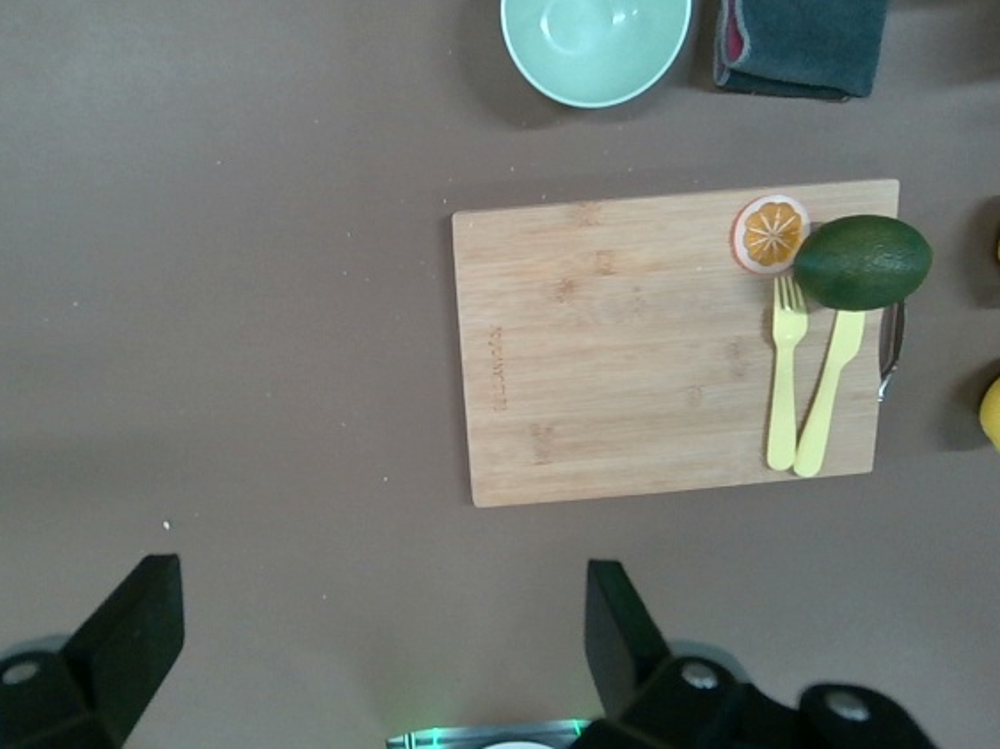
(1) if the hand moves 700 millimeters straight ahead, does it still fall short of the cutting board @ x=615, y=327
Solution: No.
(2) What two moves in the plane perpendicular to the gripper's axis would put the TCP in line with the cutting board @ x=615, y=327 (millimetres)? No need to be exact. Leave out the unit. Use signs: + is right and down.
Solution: (+150, -17)
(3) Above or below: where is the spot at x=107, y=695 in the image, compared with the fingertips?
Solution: Below.
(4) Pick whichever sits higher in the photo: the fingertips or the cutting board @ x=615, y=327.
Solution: The cutting board @ x=615, y=327.
